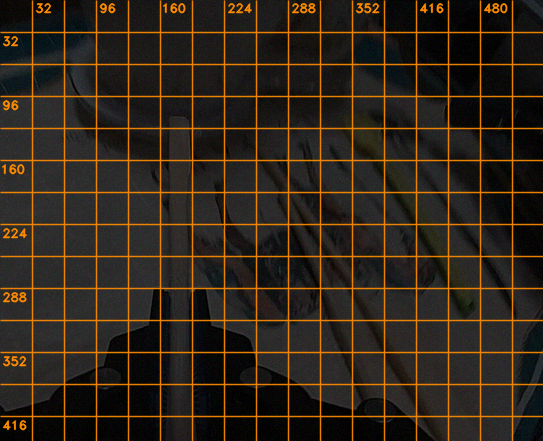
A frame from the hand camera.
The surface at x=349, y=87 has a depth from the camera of 27.8 centimeters.
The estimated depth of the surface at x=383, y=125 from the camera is 26.3 centimeters.
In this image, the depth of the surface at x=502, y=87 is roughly 48.7 centimeters.
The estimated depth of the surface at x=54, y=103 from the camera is 18.2 centimeters.
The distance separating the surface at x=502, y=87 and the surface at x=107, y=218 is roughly 56.4 centimeters.
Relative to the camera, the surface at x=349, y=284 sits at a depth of 18.3 centimeters.
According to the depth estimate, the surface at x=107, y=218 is 16.1 centimeters from the camera.
